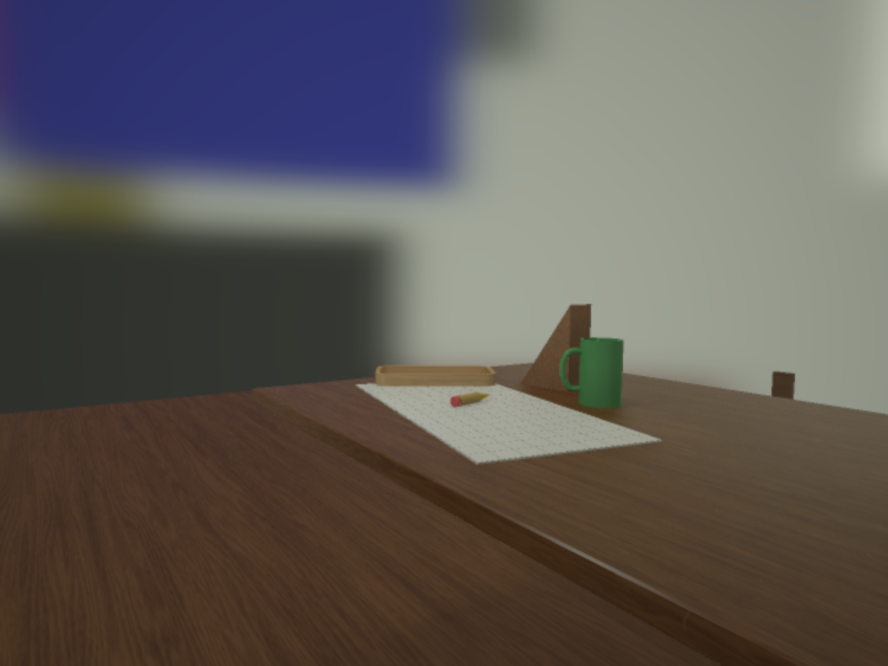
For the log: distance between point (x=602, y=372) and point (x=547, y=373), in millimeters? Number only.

197

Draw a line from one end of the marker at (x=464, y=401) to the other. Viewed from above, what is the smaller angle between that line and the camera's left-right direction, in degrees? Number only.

46

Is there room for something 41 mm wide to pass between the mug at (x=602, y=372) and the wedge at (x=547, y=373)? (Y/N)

Y.

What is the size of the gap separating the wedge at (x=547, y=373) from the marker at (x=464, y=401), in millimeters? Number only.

185

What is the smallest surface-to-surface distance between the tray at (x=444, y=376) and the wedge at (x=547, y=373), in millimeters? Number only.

55

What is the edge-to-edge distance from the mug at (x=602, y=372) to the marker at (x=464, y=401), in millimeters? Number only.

127

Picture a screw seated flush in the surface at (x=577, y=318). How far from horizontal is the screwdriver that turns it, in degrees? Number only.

0

